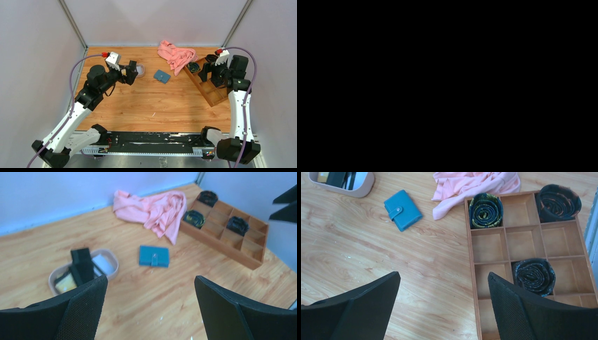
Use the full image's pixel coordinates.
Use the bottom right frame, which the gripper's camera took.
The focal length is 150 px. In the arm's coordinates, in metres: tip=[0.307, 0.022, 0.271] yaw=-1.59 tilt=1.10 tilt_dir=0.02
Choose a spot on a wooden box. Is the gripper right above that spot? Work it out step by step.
Wooden box: pixel (486, 247)
Going straight down, the gripper lands at: (452, 285)
Error right in the image ≈ 0.091 m
Error up in the image ≈ 0.098 m
Image right, in the arm's axes = (cos(yaw), sin(yaw)) = (cos(-1.59), sin(-1.59)) = (-0.019, -1.000)
Image up, in the arm's axes = (-sin(yaw), cos(yaw)) = (1.000, -0.019)
Move = error right × image right + error up × image up = 0.091 × (-0.019, -1.000) + 0.098 × (1.000, -0.019) = (0.096, -0.093) m
New position = tip + move = (0.307, 0.022) + (0.096, -0.093) = (0.403, -0.071) m
Distance to move = √(0.096² + (-0.093)²) = 0.134 m
Lined up (within 0.02 m)? 0.134 ≥ 0.02, so no
